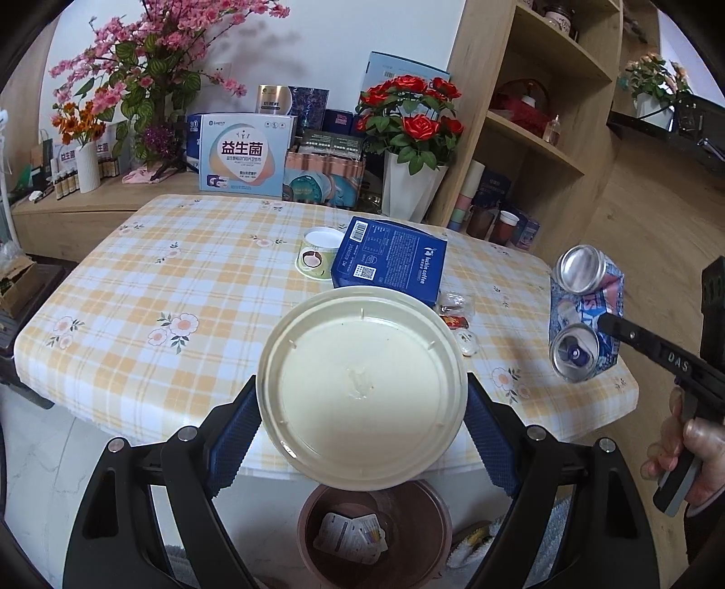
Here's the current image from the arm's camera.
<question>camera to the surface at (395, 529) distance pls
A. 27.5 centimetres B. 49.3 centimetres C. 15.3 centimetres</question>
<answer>B.</answer>
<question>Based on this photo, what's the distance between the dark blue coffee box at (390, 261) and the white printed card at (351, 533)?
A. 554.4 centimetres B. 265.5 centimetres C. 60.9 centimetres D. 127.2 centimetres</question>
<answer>C.</answer>
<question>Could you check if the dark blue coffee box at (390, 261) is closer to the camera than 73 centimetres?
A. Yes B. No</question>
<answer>A.</answer>
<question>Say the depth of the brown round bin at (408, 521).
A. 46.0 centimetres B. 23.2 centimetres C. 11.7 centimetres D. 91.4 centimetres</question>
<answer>A.</answer>
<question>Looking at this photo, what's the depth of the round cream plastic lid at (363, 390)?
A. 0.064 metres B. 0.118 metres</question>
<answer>B.</answer>
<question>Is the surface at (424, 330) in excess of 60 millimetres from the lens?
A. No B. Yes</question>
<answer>B.</answer>
